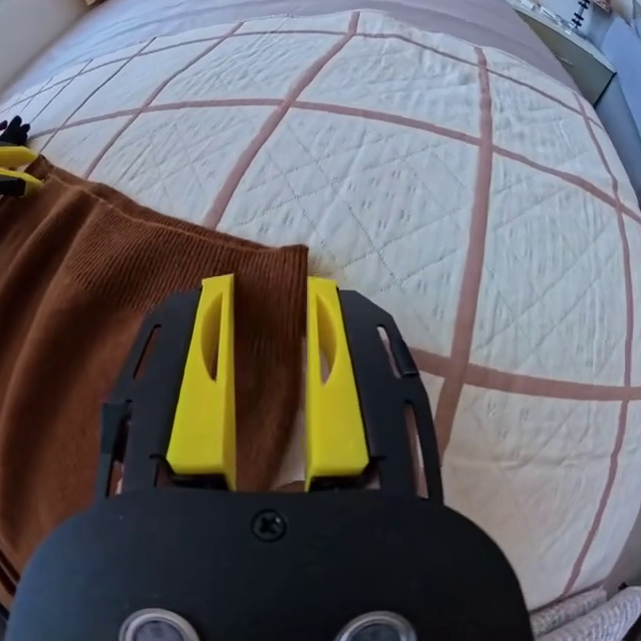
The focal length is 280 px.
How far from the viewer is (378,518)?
0.048m

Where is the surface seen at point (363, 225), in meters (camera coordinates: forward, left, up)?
(0.155, -0.026, 0.055)

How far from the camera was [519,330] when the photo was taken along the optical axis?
140 millimetres

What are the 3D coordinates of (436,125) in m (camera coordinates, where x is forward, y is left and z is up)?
(0.175, -0.095, 0.147)

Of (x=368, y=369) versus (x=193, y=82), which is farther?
(x=193, y=82)

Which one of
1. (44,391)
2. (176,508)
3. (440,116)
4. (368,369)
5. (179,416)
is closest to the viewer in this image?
(176,508)

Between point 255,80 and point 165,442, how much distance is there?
28.8 centimetres

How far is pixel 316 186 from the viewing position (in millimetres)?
162

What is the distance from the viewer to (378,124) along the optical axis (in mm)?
176

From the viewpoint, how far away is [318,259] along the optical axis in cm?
15.0

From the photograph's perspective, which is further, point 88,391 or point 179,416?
point 88,391

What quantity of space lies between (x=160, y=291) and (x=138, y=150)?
149 mm

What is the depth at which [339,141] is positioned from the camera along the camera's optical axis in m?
0.171

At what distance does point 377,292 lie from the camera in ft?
0.478

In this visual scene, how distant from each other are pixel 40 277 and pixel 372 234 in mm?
249

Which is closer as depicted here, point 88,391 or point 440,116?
point 88,391

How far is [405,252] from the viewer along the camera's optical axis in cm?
15.1

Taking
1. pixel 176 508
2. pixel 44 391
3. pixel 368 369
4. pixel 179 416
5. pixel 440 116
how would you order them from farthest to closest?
1. pixel 440 116
2. pixel 44 391
3. pixel 368 369
4. pixel 179 416
5. pixel 176 508

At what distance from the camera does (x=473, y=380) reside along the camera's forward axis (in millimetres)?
134

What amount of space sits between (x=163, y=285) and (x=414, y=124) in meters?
0.212

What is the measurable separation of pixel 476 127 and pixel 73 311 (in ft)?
1.065

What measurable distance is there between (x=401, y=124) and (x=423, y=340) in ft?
0.523

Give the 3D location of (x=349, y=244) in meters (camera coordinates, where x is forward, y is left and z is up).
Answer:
(0.152, -0.017, 0.042)
